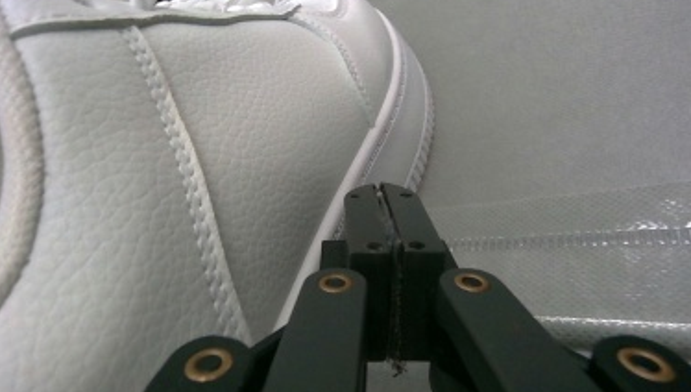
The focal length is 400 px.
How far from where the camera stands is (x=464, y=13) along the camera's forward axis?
0.202 metres

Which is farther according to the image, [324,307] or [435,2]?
[435,2]

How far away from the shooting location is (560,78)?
14.8 cm

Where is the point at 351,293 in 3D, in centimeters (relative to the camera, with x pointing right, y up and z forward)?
(0.1, -1.7, 6.9)

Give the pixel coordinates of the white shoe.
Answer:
(163, 158)

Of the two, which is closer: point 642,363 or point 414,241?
point 642,363

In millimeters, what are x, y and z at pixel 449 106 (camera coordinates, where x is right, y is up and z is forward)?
(44, 38, 171)

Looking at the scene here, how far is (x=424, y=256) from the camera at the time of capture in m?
0.077

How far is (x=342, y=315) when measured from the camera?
63mm

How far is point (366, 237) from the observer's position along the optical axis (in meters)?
0.084

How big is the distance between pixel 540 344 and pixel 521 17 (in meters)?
0.165

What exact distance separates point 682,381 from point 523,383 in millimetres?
21

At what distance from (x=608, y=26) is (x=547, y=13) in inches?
1.12

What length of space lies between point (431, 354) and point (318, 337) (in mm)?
30

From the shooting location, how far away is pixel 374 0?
264 millimetres

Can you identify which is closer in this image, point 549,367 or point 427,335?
point 549,367

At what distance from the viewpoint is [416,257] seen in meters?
0.077

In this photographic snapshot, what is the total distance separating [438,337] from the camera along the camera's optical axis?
7.5cm
